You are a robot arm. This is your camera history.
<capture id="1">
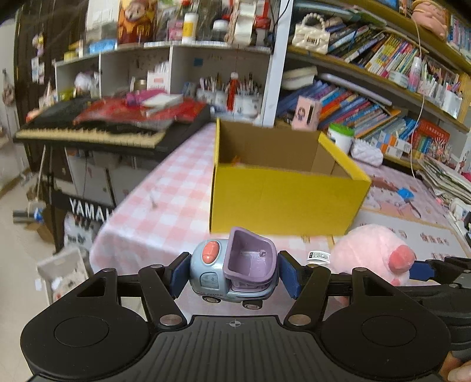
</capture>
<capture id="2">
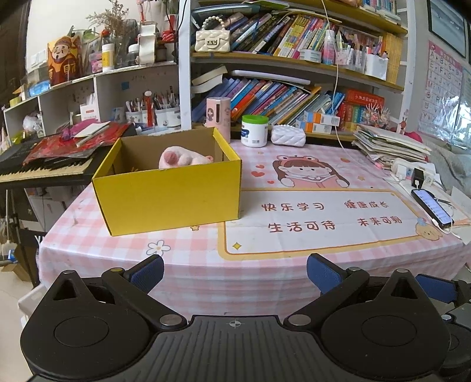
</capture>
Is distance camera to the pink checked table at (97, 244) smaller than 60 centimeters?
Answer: yes
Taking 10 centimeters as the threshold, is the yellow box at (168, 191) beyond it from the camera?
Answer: yes
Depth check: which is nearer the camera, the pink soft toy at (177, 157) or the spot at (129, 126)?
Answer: pink soft toy at (177, 157)
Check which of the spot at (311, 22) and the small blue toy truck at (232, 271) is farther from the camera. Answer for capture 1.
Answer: spot at (311, 22)
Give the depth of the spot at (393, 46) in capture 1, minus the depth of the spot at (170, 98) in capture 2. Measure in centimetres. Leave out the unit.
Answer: -38.5
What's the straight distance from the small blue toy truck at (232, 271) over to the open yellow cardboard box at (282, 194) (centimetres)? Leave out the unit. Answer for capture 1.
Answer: 19.2
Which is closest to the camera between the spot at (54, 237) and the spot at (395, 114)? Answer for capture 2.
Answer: spot at (54, 237)
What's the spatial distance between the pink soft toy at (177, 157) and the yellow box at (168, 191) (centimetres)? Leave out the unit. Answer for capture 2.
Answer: 7.3
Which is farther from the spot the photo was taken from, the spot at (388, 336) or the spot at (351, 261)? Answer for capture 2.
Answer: spot at (351, 261)
